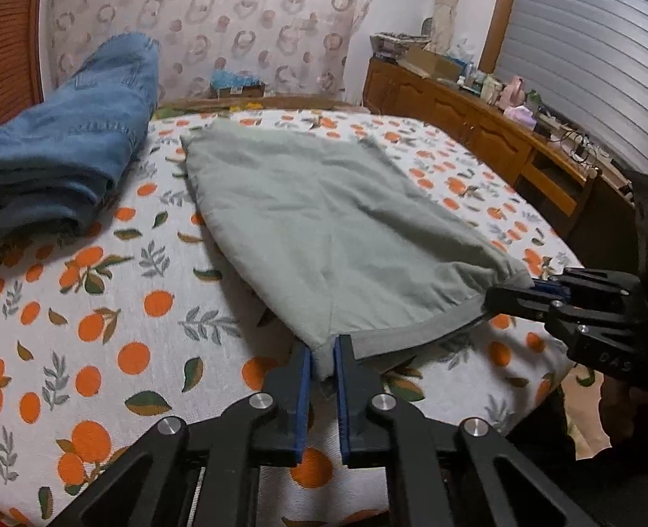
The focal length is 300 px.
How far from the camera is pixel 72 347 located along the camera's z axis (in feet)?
0.40

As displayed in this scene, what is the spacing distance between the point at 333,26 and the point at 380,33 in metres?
0.36

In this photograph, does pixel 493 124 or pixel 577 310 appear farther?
pixel 493 124

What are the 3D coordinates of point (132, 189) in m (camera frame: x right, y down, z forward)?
(-0.177, -0.070, 0.232)

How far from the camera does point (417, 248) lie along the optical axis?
21.5 cm

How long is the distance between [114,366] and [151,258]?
8.2 cm

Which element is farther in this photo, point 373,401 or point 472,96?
point 472,96

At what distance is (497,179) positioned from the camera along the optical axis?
388 mm

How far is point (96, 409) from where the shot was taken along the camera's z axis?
105 mm

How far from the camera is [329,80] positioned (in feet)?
6.08

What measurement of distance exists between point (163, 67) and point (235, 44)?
485 mm

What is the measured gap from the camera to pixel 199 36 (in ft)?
4.41

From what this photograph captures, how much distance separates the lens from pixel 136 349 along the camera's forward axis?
135 millimetres

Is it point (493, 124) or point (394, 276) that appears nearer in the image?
point (394, 276)

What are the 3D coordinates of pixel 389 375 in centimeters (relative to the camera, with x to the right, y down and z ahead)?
(3.6, 6.1, 15.3)

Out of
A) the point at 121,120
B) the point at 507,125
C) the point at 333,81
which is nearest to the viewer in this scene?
the point at 121,120

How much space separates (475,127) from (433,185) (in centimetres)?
128.2

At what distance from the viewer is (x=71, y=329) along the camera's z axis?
0.13 metres

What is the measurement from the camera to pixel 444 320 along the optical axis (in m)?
0.16

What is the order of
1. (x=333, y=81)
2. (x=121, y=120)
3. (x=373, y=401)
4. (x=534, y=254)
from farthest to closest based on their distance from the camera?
(x=333, y=81), (x=534, y=254), (x=121, y=120), (x=373, y=401)

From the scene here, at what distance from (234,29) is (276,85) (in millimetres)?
512

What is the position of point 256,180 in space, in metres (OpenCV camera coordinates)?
(-0.053, -0.066, 0.228)

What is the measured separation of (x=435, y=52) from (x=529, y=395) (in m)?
2.17
